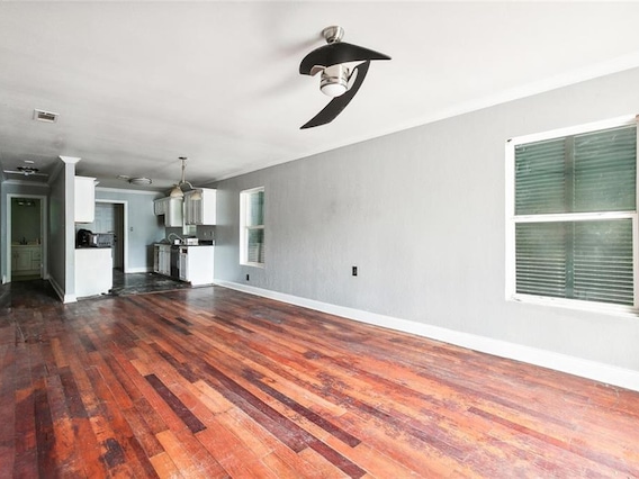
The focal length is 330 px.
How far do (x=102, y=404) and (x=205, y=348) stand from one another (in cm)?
113

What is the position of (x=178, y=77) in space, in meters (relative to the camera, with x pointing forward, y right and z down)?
(2.58, -1.11, -1.28)

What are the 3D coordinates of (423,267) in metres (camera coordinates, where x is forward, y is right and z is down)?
(3.63, 1.13, 0.30)

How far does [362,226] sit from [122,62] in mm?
2957

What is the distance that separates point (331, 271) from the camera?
15.4 ft

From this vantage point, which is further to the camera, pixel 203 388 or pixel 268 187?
pixel 268 187

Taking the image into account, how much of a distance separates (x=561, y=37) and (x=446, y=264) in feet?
6.68

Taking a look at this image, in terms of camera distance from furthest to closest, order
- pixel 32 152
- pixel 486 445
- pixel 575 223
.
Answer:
1. pixel 32 152
2. pixel 575 223
3. pixel 486 445

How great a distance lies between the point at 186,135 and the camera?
13.6ft

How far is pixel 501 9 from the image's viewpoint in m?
1.87

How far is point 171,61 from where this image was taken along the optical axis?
2337 mm

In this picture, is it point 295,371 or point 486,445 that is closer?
point 486,445

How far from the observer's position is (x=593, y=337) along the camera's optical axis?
2.62 metres

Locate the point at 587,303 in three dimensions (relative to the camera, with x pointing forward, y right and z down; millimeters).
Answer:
(2718, 2158, 512)

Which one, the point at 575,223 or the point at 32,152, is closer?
the point at 575,223

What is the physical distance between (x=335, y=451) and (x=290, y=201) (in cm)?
406

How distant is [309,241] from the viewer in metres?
5.02

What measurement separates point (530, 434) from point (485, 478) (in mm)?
548

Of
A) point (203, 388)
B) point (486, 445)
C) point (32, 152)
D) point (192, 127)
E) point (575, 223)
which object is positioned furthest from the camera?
point (32, 152)

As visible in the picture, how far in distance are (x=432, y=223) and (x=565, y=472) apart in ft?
7.69

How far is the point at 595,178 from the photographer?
2687mm

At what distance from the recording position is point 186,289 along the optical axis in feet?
21.4

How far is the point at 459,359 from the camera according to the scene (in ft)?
9.77
